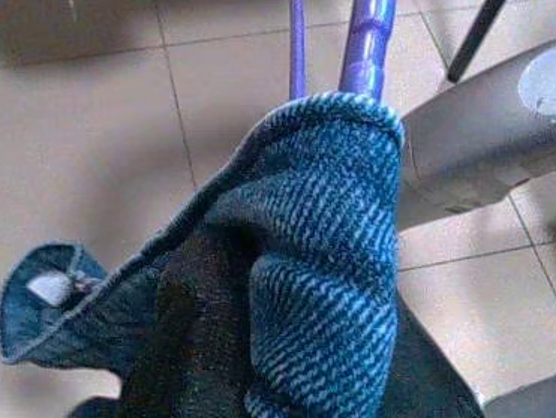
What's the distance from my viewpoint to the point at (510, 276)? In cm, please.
~102.6 cm
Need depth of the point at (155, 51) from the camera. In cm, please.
~109.3 cm
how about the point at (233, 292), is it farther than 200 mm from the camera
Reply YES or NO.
NO
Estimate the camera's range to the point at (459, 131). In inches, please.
~17.0 in
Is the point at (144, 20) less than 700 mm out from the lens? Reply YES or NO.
NO
